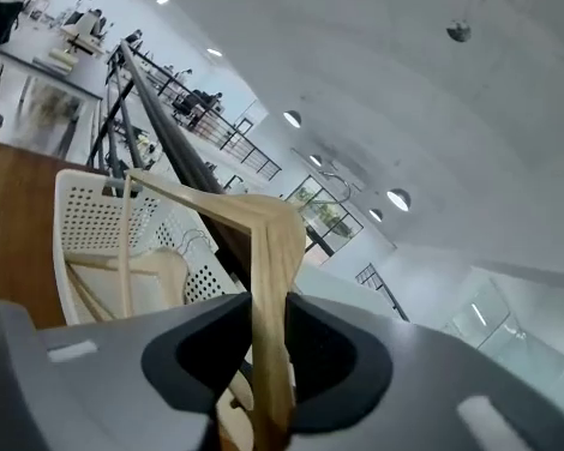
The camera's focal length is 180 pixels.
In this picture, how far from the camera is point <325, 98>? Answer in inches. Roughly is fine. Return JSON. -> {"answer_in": 162}
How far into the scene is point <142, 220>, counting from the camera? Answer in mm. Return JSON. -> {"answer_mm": 311}
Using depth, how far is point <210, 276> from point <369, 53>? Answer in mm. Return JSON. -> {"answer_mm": 3770}
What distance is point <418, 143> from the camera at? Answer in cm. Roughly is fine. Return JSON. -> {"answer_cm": 301}
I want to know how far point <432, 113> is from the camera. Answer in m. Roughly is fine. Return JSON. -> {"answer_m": 2.18}
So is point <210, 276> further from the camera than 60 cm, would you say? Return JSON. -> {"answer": false}
